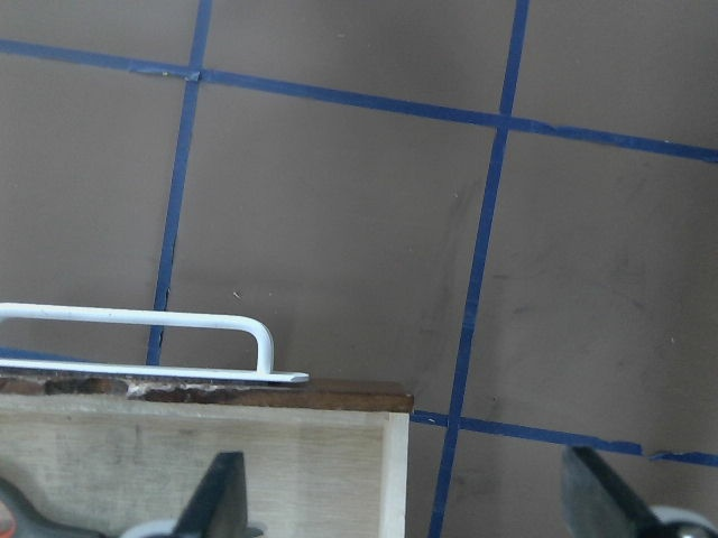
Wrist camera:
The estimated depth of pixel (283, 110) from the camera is 39.8 cm.
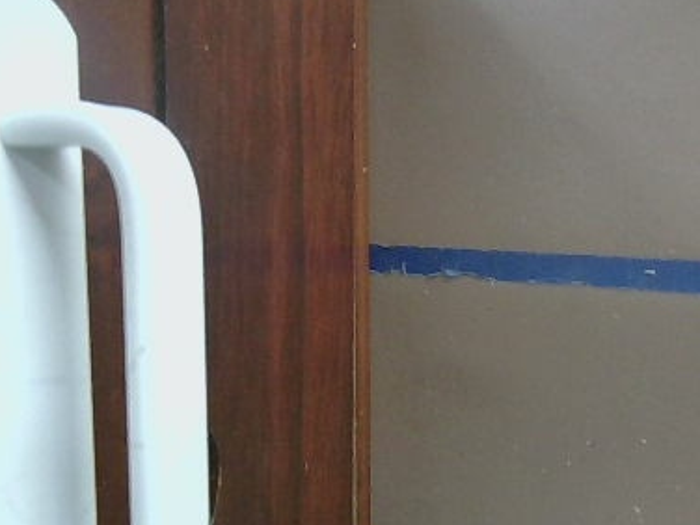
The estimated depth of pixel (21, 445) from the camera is 14.5 cm.
